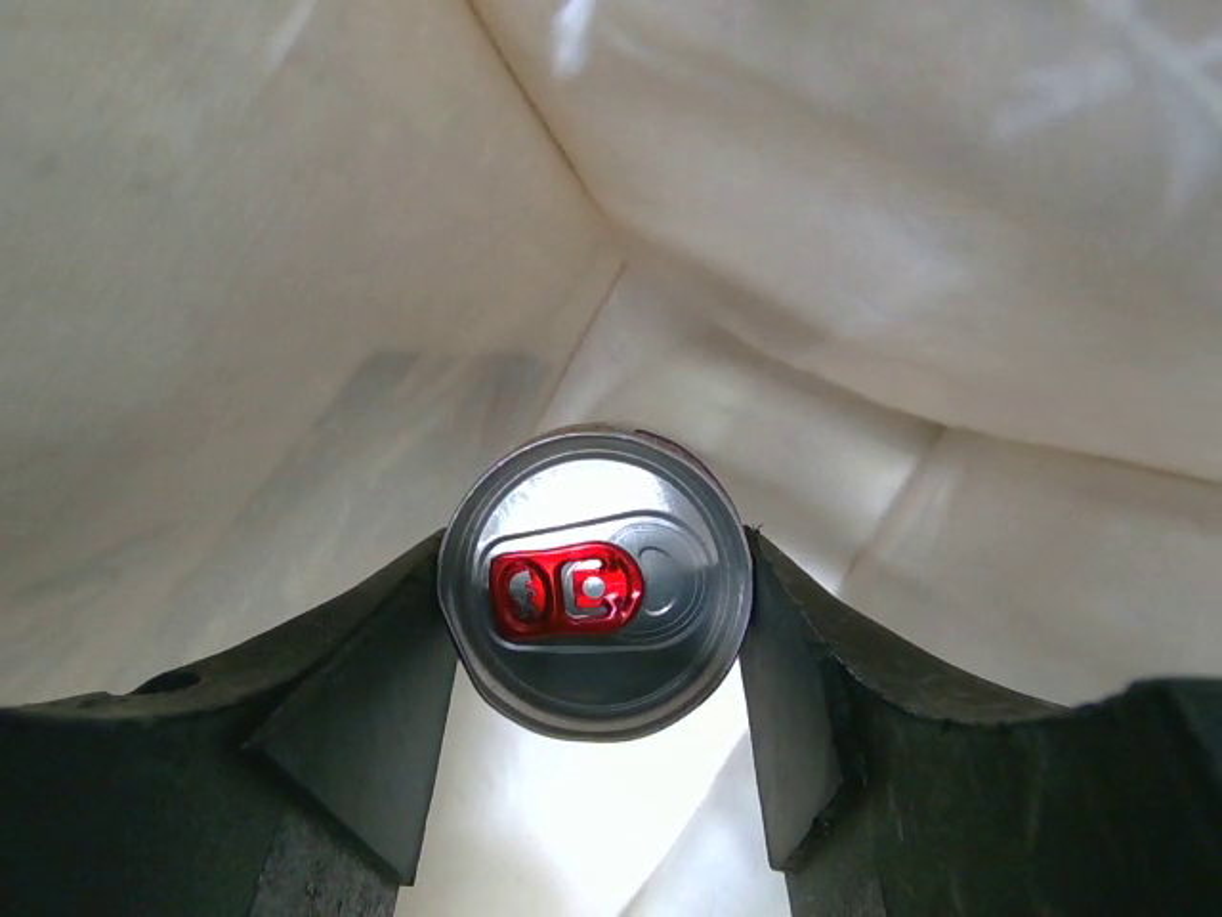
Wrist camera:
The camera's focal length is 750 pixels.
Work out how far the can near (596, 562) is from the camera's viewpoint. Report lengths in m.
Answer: Approx. 0.122 meters
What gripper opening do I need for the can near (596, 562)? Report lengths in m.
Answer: Approx. 0.050 meters
